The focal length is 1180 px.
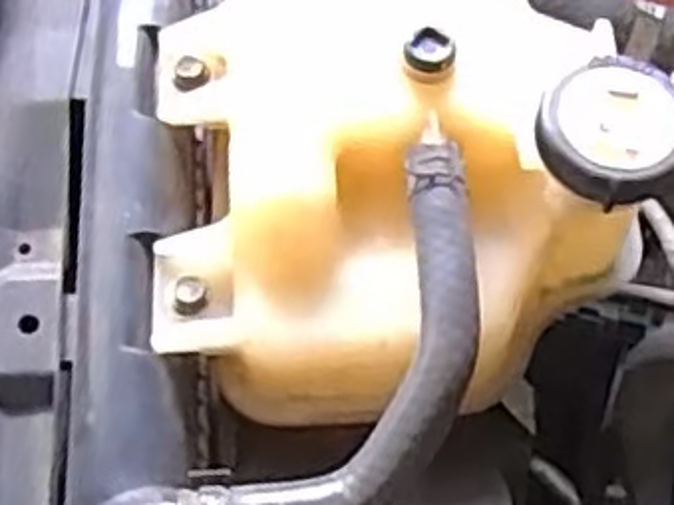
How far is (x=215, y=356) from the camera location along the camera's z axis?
0.40 meters

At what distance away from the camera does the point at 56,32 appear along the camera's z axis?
1.488 ft

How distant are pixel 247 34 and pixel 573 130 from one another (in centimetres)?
13.8

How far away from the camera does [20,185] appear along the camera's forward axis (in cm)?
43.3

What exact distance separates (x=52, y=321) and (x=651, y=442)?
212 mm

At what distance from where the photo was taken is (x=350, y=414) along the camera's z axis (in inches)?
16.19

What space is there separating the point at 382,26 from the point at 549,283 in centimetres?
11.2

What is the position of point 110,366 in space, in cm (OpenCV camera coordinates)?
(-7.2, 3.6, 38.5)

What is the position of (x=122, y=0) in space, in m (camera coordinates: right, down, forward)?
(-0.082, -0.097, 0.454)

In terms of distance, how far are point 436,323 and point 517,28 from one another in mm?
132

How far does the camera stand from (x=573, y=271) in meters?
0.42

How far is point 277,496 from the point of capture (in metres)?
0.36

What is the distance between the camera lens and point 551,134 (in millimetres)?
369

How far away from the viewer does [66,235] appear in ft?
1.41

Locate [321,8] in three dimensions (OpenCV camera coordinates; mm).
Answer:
(-6, -90, 434)

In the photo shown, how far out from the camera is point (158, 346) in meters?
0.39
